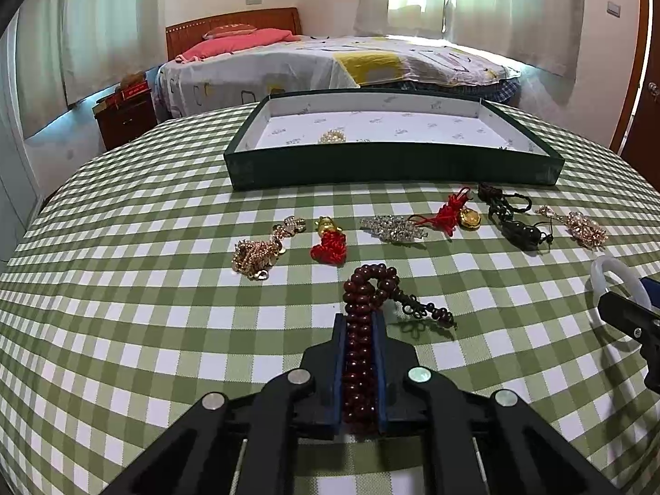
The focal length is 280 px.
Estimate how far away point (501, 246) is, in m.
0.179
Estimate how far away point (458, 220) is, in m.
0.194
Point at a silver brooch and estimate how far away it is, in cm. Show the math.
Pixel: (393, 227)
Endpoints: (363, 229), (425, 229)
Size in pixels = 425 − 363 = 62 px
True size ≈ 4.1 cm
Distance = focal length × true size ÷ size in pixels = 280 × 4.1 ÷ 62 = 18.5 cm
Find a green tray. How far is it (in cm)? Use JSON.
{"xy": [393, 168], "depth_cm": 22.2}
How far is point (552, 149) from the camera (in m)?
0.242
